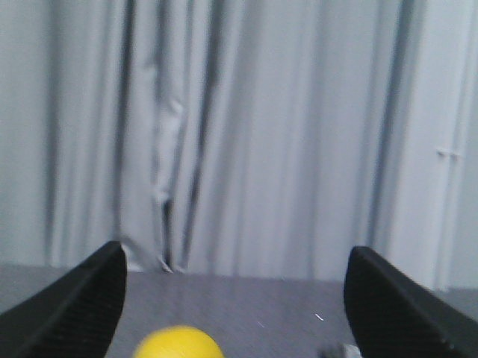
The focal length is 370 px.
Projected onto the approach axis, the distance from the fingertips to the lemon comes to 14.8 centimeters.
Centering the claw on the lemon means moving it 5.0 centimeters to the left and 18.2 centimeters down.
